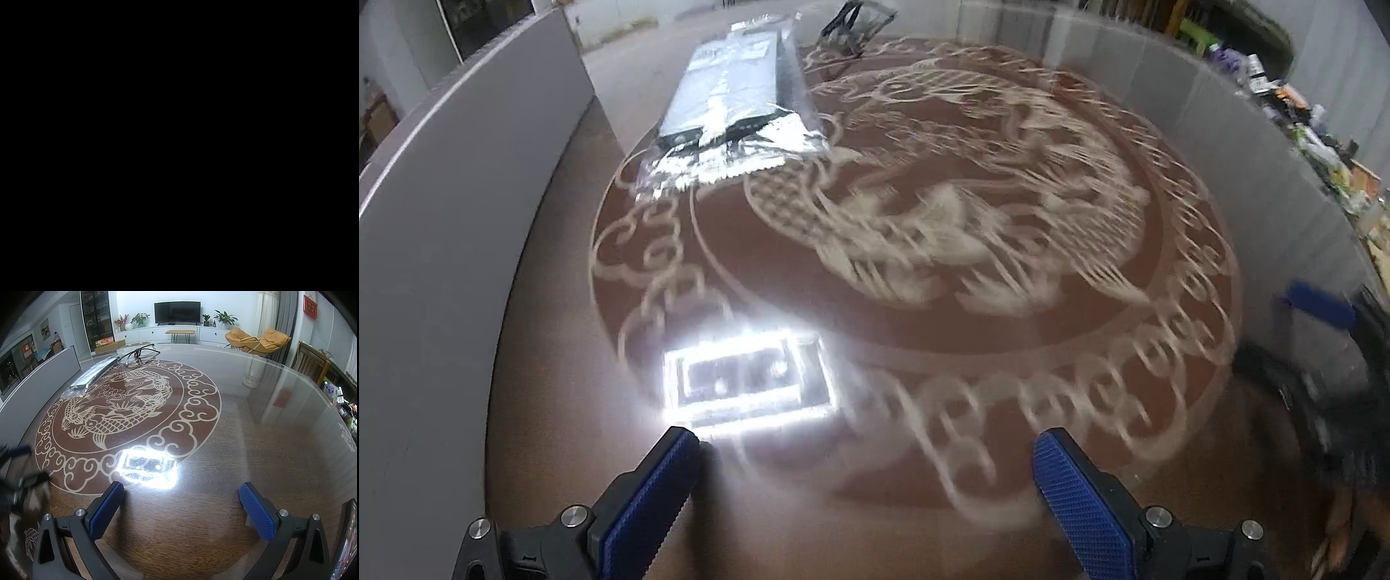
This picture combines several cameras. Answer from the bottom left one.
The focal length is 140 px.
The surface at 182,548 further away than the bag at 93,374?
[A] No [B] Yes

[A]

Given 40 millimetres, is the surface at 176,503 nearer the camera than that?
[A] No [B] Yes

[A]

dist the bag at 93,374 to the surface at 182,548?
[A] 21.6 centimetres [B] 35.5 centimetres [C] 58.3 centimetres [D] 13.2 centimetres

[B]

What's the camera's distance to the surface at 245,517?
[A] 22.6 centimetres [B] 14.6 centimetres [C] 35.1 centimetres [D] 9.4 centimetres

[D]

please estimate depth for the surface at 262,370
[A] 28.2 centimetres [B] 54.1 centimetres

[A]

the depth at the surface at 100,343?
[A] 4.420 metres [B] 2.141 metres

[B]

